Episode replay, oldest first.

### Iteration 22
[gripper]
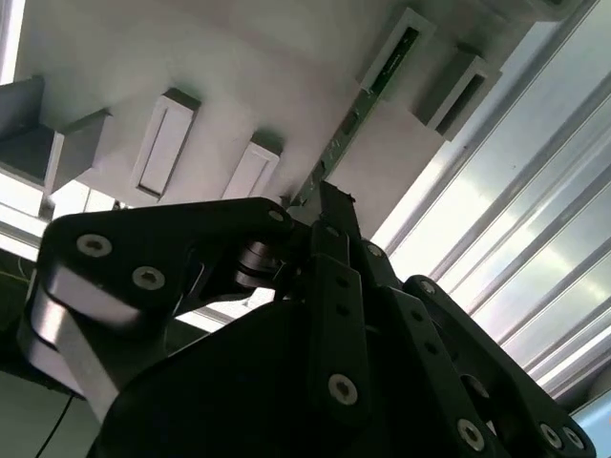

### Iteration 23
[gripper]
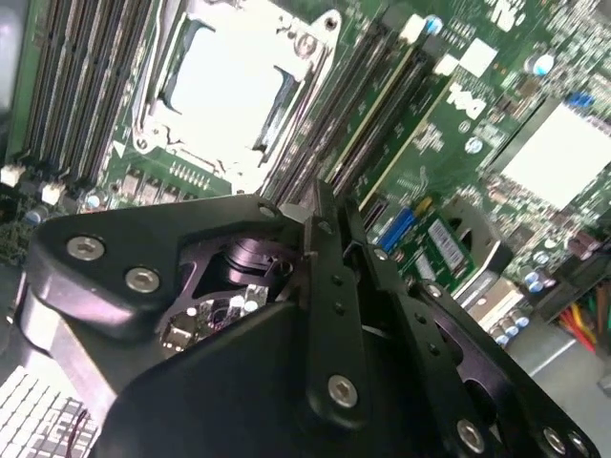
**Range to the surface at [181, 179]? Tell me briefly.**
0.204 m from the camera.

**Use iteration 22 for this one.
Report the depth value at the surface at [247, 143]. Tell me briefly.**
About 0.200 m from the camera.

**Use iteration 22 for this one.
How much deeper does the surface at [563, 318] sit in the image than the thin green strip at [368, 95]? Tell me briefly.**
Around 0.091 m, I think.

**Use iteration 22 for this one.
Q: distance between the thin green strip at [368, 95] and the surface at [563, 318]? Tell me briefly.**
Somewhere around 0.220 m.

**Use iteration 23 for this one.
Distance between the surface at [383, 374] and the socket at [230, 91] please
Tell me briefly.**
roughly 0.142 m

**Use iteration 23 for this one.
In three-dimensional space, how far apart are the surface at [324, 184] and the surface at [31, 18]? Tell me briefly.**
That's roughly 0.148 m.

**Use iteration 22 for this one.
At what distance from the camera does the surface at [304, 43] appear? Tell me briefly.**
I'd estimate 0.177 m.

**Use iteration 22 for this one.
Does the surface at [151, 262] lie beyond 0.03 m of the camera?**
Yes.

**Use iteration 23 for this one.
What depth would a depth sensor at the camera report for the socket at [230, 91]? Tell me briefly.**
Somewhere near 0.174 m.

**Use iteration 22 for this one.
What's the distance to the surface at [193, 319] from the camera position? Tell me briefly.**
I'd estimate 0.275 m.

